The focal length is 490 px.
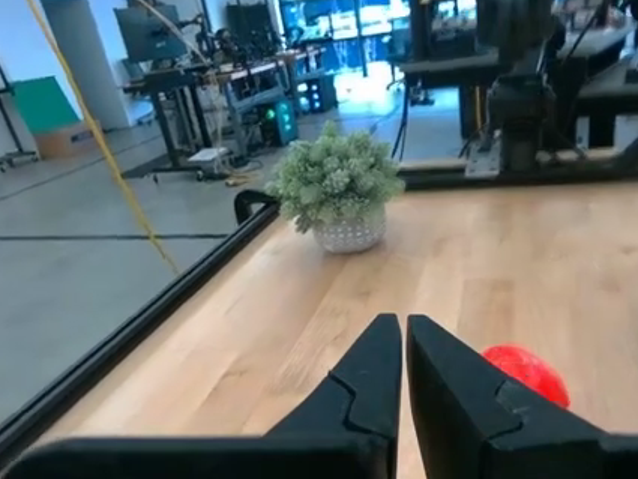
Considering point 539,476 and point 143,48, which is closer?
point 539,476

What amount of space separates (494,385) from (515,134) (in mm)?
709

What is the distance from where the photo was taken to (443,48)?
3.912 feet

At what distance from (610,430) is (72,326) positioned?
2.45 meters

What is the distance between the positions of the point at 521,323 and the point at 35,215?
4.62 metres

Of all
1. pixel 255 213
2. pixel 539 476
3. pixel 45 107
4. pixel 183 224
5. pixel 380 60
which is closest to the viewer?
pixel 539 476

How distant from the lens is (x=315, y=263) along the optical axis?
0.59m

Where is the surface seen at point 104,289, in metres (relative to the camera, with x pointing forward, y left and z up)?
(2.667, 1.131, -0.265)

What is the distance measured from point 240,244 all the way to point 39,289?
258.8 cm

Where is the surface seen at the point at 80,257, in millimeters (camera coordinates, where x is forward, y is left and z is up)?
(3158, 1482, -116)

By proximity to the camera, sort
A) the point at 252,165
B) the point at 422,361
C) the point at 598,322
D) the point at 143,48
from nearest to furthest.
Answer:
the point at 422,361, the point at 598,322, the point at 143,48, the point at 252,165

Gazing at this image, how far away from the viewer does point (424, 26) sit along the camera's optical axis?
1.18m

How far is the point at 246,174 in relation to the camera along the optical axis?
14.229ft

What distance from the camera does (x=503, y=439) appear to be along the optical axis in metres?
0.06

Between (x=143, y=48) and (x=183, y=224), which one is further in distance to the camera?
(x=143, y=48)

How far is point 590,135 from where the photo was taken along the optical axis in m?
1.02

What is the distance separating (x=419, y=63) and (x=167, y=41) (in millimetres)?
3513

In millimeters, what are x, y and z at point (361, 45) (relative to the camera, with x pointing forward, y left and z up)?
(4843, -426, 1914)

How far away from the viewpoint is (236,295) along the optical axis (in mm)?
550

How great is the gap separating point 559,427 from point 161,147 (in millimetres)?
5721

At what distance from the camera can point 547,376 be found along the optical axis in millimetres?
289

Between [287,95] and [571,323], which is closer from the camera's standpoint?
[571,323]

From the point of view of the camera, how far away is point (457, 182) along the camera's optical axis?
73.7 centimetres
